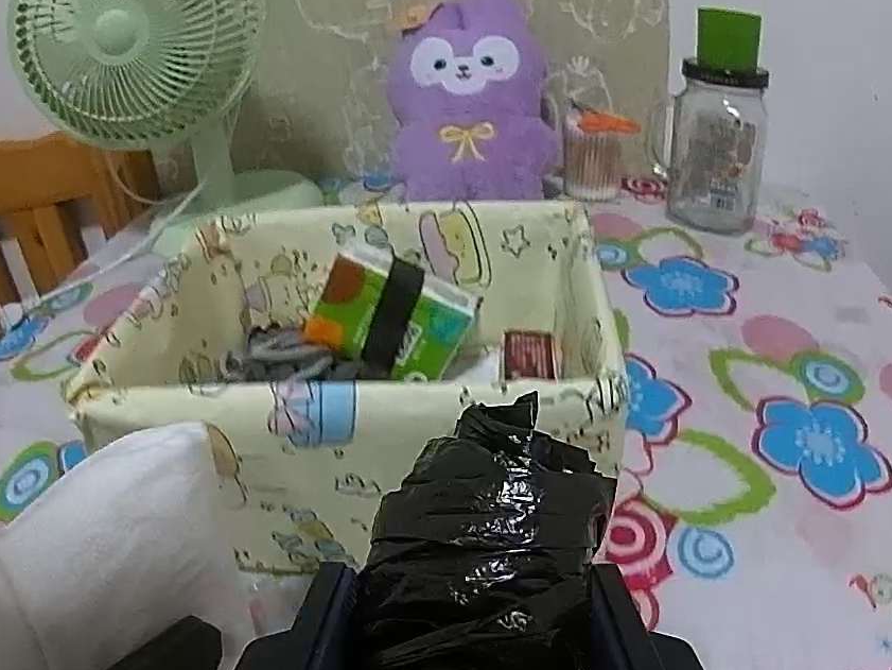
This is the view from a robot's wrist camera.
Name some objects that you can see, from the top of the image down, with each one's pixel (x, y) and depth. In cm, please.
cotton swab container: [594, 142]; 52.7 cm
glass mason jar: [710, 143]; 46.1 cm
green box: [443, 314]; 30.9 cm
small red box: [530, 355]; 27.3 cm
cream fabric storage box: [304, 469]; 21.1 cm

